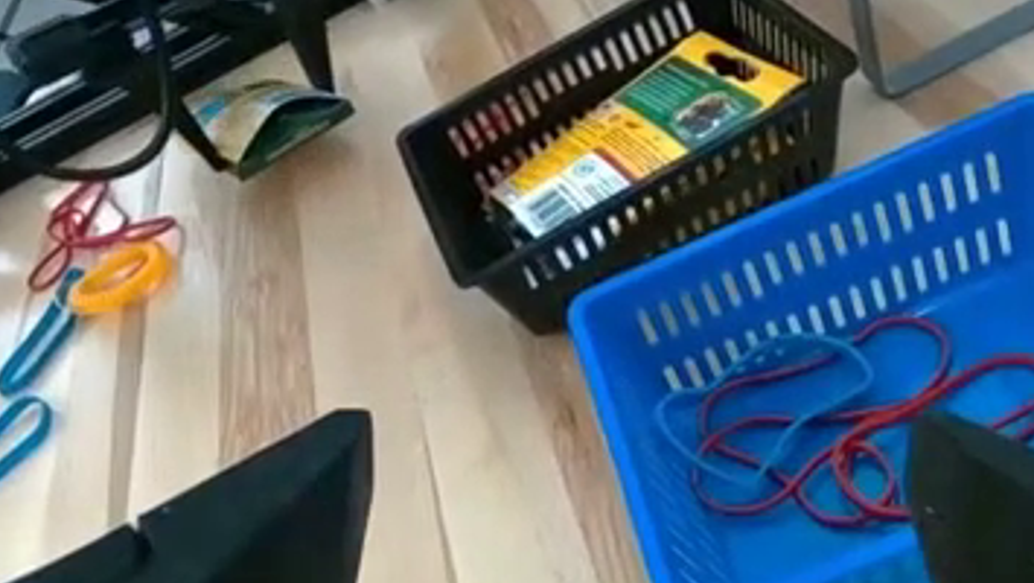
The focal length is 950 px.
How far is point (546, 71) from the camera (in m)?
0.398
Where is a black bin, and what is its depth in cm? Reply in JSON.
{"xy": [476, 138], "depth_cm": 40.2}
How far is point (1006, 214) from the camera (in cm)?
28.8
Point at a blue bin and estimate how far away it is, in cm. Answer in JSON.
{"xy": [1006, 228], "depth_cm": 29.1}
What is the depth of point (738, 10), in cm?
38.6
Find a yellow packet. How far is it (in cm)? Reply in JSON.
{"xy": [709, 88], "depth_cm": 37.2}
